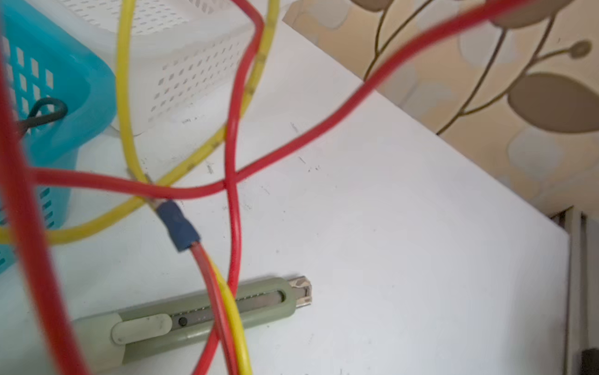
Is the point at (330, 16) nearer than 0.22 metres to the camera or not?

No

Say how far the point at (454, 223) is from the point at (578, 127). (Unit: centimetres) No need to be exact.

21

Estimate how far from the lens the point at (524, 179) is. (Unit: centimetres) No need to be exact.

50

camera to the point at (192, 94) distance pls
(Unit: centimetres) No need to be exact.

29

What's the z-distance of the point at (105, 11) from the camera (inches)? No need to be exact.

13

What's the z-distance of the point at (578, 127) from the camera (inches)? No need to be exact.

18

